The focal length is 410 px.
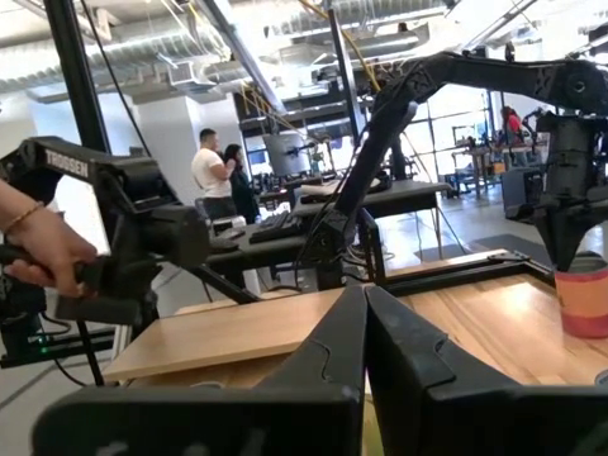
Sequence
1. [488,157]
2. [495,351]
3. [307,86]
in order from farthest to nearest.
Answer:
1. [307,86]
2. [488,157]
3. [495,351]

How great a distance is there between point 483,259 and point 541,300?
21.6 centimetres

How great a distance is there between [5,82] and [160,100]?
1.567 metres

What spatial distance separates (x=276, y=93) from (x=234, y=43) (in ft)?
3.516

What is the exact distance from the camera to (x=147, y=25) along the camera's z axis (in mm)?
4276

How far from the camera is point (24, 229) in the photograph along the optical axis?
1.407 ft

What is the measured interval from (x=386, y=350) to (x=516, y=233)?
4.196m

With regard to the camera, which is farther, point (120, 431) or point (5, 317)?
point (5, 317)

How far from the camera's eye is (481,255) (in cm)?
85.9

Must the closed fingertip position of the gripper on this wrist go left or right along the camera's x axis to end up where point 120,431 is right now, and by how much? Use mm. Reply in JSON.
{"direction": "left", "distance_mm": 33}

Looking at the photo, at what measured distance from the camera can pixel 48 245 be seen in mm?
427

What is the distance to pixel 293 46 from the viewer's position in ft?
17.064

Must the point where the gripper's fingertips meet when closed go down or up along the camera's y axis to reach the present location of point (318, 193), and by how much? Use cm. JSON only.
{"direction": "up", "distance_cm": 12.9}

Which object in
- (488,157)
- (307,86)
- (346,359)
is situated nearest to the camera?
(346,359)

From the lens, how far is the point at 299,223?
1.229 metres

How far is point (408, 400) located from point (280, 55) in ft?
18.300

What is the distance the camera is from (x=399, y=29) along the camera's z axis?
5.234m

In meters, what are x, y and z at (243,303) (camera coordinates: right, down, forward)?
(-0.108, 0.138, 0.759)

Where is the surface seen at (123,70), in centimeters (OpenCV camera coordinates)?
(-204.4, -179.4, 479.9)

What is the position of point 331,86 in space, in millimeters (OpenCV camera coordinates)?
(366, -1847, 5383)

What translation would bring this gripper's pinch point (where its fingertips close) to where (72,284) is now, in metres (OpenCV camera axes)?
(-0.247, 0.037, 0.314)

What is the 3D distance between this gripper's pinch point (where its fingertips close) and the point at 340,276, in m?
0.662

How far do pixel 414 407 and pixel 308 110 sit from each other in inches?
209.75

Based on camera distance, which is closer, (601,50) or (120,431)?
(120,431)

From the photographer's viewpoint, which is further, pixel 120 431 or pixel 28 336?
pixel 28 336

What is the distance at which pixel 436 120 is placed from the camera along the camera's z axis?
496.1 cm

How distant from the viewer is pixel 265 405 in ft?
0.117
